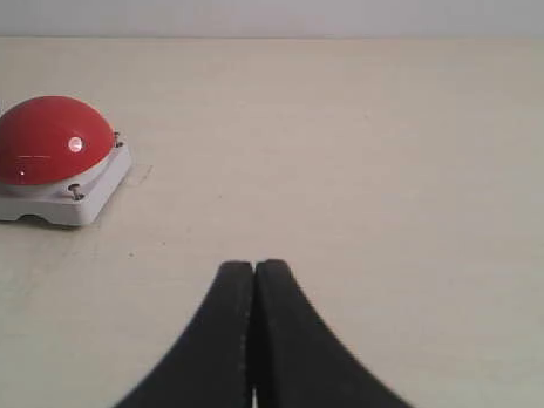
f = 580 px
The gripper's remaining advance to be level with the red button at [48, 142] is 27 cm.
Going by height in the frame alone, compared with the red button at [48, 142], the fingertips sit lower.
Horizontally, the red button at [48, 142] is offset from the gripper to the left.
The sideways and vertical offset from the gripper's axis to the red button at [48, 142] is 13 cm left and 6 cm down.
